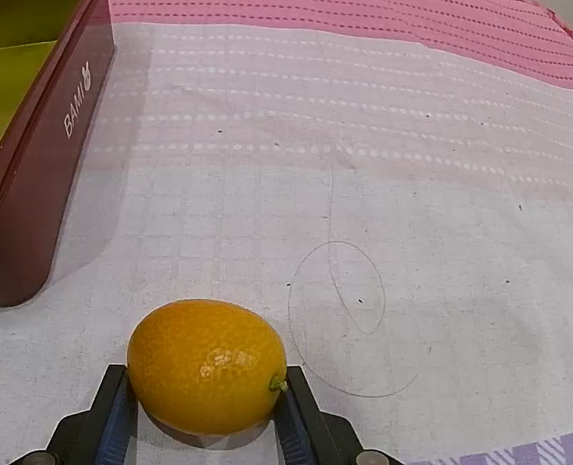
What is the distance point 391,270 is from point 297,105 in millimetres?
94

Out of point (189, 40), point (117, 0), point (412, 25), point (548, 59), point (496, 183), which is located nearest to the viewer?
point (496, 183)

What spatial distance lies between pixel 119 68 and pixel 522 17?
370 millimetres

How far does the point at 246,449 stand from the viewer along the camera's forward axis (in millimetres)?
112

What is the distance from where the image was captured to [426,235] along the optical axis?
0.555 feet

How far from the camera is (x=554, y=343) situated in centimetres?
14.9

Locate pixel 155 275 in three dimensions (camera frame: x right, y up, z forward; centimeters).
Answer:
(-4.3, -1.4, 14.0)

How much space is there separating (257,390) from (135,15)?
252 mm

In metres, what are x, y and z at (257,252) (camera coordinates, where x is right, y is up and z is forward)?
(-0.010, -0.007, 0.152)

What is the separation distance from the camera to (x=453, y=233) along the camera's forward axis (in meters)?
0.172

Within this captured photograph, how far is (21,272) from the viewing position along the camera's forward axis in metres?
0.118

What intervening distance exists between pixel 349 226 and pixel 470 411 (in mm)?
80

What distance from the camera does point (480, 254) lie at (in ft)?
0.552

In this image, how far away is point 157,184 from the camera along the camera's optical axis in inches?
6.46

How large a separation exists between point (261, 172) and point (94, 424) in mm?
119

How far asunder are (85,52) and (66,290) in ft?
0.340

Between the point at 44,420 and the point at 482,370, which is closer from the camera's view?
the point at 44,420

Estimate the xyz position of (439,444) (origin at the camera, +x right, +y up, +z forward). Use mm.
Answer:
(51, -64, 121)

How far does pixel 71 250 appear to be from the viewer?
14.1 centimetres

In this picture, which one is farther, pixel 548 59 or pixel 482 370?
pixel 548 59

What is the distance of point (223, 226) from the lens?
156 millimetres

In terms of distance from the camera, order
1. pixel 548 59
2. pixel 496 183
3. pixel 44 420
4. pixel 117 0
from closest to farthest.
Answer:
pixel 44 420 → pixel 496 183 → pixel 117 0 → pixel 548 59

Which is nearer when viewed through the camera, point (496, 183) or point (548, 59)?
point (496, 183)
